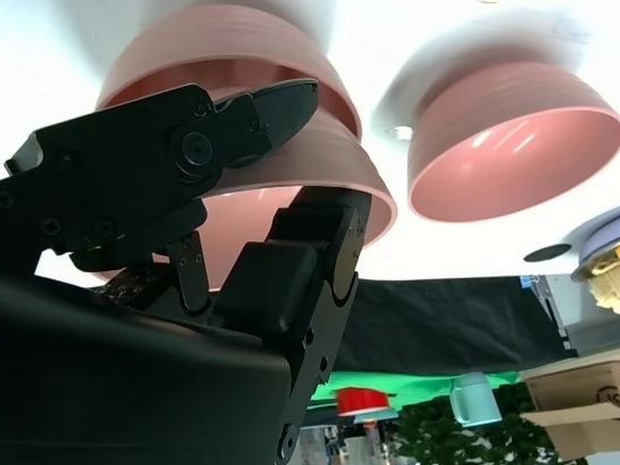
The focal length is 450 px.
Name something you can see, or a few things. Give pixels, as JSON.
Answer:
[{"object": "carried bowl", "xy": [266, 185]}]

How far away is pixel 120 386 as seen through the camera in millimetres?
62

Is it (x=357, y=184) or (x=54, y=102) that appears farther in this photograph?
(x=54, y=102)

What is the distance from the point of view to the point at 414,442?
11.717 ft

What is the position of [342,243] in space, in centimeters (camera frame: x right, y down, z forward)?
(0.9, 0.3, 12.5)

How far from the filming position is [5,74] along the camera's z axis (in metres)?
0.22

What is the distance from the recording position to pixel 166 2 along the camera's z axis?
0.645 feet

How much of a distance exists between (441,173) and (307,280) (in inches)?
8.37

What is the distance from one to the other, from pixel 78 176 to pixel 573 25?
10.39 inches

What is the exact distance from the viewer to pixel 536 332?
889mm

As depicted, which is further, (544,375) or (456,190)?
(544,375)

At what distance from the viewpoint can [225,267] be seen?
0.734 ft

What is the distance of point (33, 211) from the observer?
79 mm

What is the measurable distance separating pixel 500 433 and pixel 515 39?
156.43 inches

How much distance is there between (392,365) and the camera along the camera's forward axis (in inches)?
31.22

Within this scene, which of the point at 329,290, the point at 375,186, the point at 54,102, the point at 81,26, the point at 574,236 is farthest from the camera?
the point at 574,236

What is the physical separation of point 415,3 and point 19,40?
0.18m

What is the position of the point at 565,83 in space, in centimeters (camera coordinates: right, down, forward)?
(12.4, -7.2, 21.9)
